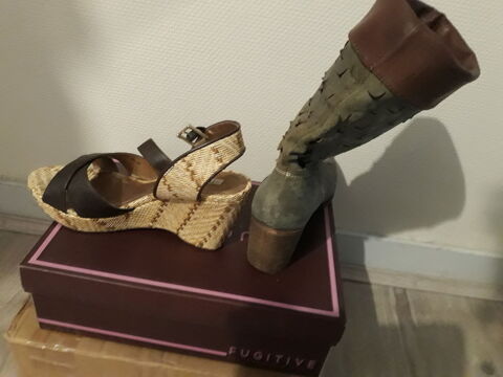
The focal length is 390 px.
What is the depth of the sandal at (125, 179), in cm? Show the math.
Edge pixels: (27, 185), (245, 150)
Physical span ≈ 23.5 cm
Span in the image = sqrt((245 - 27)^2 + (185 - 150)^2) = 221 px
Distance = focal length * physical span / span in the image = 390 * 23.5 / 221 = 41.5 cm
